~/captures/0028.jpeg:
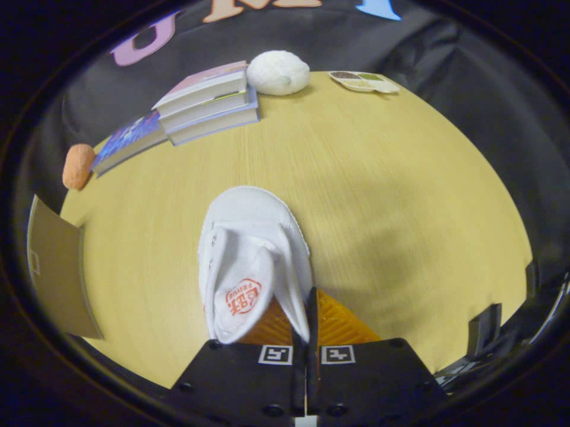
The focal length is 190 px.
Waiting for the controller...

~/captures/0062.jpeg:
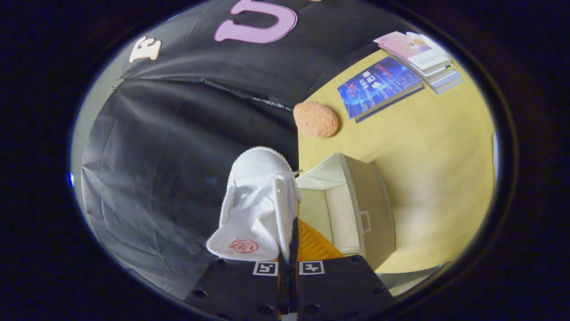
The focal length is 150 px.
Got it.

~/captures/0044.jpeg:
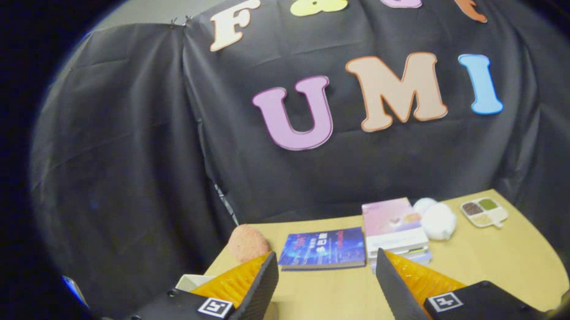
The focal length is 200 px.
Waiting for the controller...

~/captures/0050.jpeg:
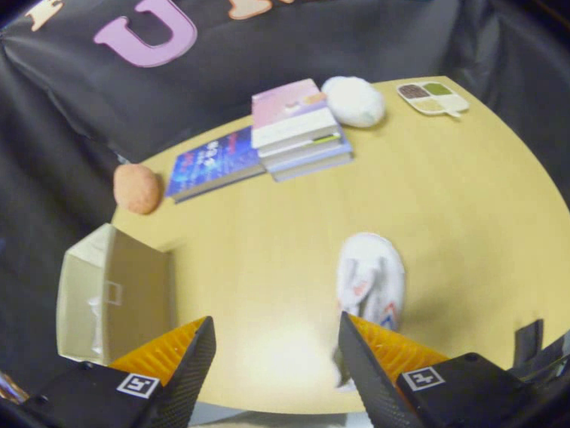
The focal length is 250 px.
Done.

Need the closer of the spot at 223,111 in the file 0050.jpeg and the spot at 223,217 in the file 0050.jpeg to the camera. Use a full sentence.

Of the spot at 223,111 in the file 0050.jpeg and the spot at 223,217 in the file 0050.jpeg, the one in front from the camera's view is the spot at 223,217 in the file 0050.jpeg.

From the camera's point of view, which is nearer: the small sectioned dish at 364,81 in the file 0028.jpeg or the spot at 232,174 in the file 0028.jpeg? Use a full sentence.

Comparing how far the small sectioned dish at 364,81 in the file 0028.jpeg and the spot at 232,174 in the file 0028.jpeg are from the camera, the nearer is the spot at 232,174 in the file 0028.jpeg.

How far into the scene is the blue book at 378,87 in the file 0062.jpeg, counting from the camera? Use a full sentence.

The distance between the lens and the blue book at 378,87 in the file 0062.jpeg is 29.7 cm.

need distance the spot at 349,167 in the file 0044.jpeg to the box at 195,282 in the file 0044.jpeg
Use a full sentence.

The 3D distance between the spot at 349,167 in the file 0044.jpeg and the box at 195,282 in the file 0044.jpeg comes to 72.3 cm.

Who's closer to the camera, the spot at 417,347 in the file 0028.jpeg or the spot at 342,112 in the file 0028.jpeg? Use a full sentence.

Of the spot at 417,347 in the file 0028.jpeg and the spot at 342,112 in the file 0028.jpeg, the camera is closer to the spot at 417,347 in the file 0028.jpeg.

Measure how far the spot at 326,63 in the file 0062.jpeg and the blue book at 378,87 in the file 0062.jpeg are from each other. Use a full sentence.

The distance of the spot at 326,63 in the file 0062.jpeg from the blue book at 378,87 in the file 0062.jpeg is about 39.6 cm.

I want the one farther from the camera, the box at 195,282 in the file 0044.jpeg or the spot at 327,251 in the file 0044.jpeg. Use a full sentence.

Comparing the box at 195,282 in the file 0044.jpeg with the spot at 327,251 in the file 0044.jpeg, the object at greater depth is the spot at 327,251 in the file 0044.jpeg.

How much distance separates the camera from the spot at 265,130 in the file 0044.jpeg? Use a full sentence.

The distance from the camera to the spot at 265,130 in the file 0044.jpeg is 89.5 cm.

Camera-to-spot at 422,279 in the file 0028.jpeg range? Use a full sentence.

In camera coordinates, the spot at 422,279 in the file 0028.jpeg has a depth of 15.7 cm.

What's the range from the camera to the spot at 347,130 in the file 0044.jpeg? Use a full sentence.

The spot at 347,130 in the file 0044.jpeg lies at roughly 75.2 cm from the camera.

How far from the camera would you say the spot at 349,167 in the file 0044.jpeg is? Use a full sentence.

Measured from the camera, the spot at 349,167 in the file 0044.jpeg is 79.4 cm away.

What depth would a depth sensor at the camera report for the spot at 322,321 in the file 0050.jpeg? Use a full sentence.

As far as I can tell, the spot at 322,321 in the file 0050.jpeg is 32.0 cm from the camera.

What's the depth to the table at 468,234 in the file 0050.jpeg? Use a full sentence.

The camera is separated from the table at 468,234 in the file 0050.jpeg by 31.1 cm.

